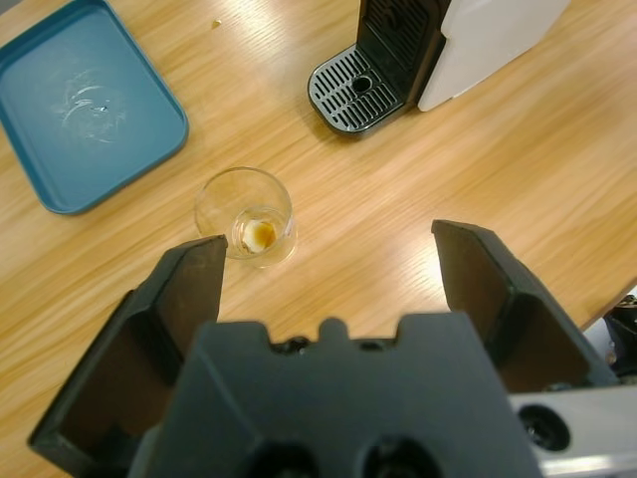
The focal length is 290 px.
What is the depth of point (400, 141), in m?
0.314
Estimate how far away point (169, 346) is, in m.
0.079
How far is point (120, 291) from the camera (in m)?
0.289
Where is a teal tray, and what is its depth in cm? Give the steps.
Pixel: (85, 105)
Edges: (14, 148), (147, 61)
Size in pixels = √((147 - 14)² + (148 - 61)²) = 159 px
Real size ≈ 17.0 cm
Depth = focal length × real size / size in pixels = 290 × 17.0 / 159 = 31.0 cm
